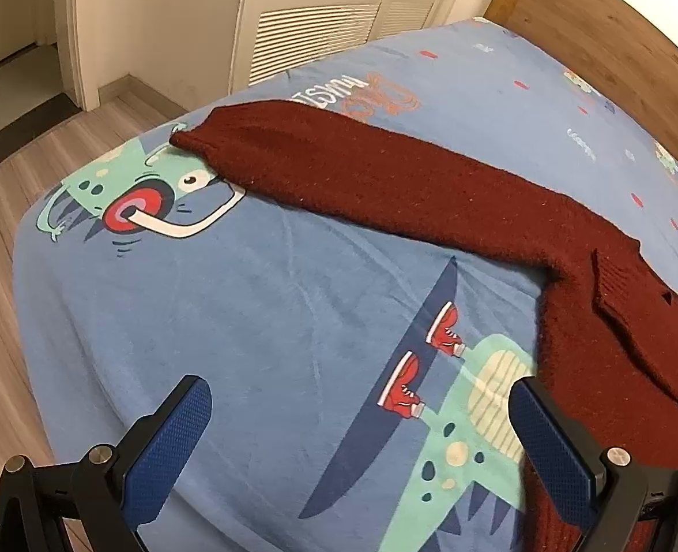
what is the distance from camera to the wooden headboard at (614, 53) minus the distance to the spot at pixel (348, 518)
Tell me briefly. 82.5 centimetres more distance.
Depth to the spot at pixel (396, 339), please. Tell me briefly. 24.6 centimetres from the camera.
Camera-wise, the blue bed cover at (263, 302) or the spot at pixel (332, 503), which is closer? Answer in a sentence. That would be the spot at pixel (332, 503).
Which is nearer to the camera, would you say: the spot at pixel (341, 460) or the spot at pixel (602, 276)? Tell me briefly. the spot at pixel (341, 460)
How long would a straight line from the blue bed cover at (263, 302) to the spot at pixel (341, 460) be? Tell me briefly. Around 11.6 centimetres.
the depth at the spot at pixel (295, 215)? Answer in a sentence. It's about 28.9 centimetres away.
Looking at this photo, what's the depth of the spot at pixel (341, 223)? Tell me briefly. Maybe 29.3 centimetres.
